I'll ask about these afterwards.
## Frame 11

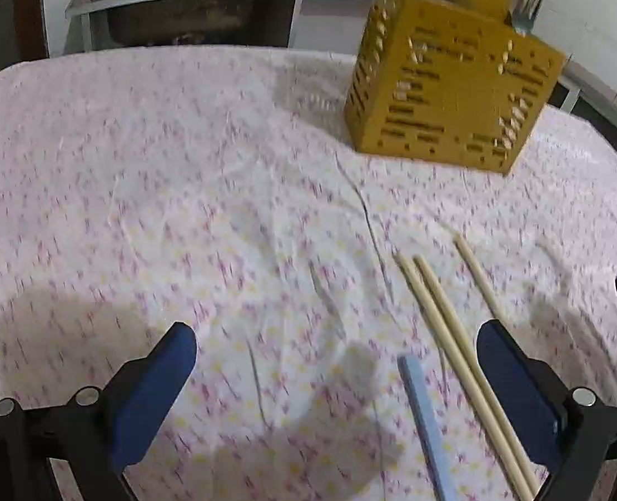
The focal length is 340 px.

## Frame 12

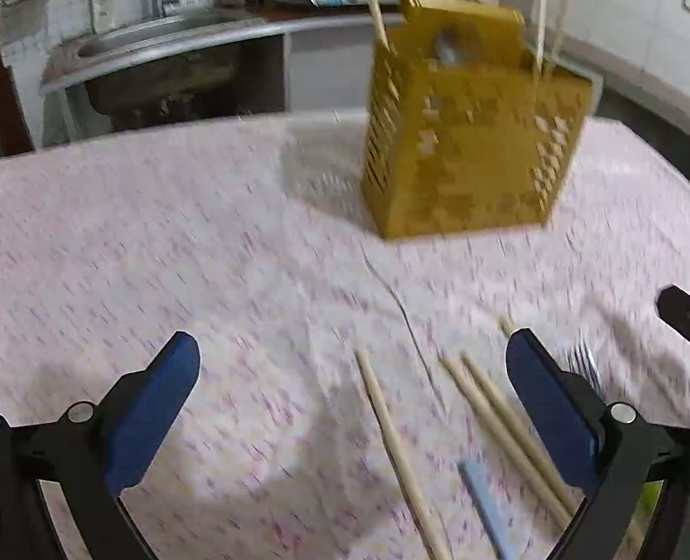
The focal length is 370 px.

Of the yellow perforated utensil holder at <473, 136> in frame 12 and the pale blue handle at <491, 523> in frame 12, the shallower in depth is the pale blue handle.
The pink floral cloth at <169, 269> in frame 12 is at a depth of twenty-three centimetres.
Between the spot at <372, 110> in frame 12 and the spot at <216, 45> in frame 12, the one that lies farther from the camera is the spot at <216, 45> in frame 12.
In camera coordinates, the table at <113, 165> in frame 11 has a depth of twenty-one centimetres.
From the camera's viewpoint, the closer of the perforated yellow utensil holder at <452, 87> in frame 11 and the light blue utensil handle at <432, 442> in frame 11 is the light blue utensil handle.
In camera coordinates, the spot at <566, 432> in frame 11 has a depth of five centimetres.
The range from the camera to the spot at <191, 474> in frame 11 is eleven centimetres.
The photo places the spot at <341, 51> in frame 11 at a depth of one hundred five centimetres.
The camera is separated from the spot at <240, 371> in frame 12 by nineteen centimetres.
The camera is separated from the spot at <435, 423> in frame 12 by eighteen centimetres.
